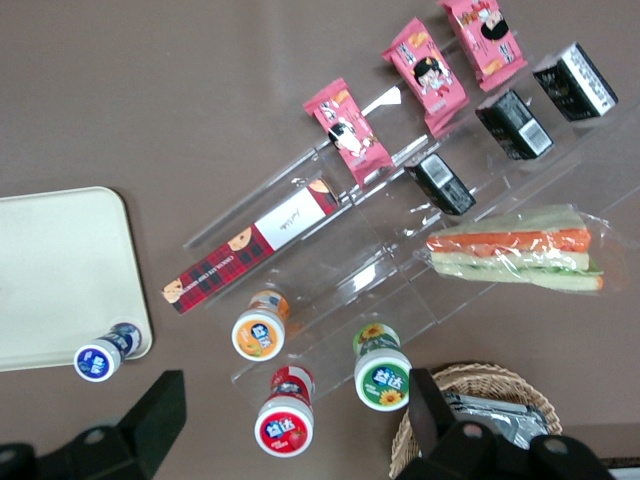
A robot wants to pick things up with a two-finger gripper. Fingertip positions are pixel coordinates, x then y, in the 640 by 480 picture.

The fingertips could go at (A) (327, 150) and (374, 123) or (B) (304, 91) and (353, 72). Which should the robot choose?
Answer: A

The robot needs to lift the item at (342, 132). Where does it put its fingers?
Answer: [[327, 151], [371, 119]]

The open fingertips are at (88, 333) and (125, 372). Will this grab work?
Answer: Yes

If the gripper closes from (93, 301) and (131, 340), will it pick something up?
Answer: No

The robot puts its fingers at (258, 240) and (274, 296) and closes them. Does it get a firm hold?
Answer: No

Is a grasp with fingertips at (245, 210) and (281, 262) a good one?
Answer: Yes

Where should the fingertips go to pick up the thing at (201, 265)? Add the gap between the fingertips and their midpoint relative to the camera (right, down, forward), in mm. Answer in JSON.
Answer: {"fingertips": [[237, 223], [267, 265]], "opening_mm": 63, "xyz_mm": [-89, 5, 481]}

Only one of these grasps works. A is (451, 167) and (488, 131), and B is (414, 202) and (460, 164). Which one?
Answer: B

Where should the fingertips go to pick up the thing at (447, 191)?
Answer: [[418, 200], [456, 167]]

